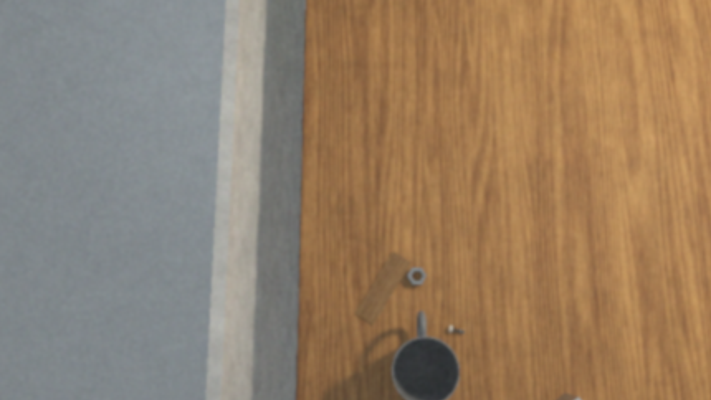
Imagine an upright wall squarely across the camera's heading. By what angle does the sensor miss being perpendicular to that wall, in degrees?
13 deg

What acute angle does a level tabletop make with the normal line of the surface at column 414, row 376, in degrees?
90 deg

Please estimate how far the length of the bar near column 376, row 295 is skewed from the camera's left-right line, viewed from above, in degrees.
58 deg

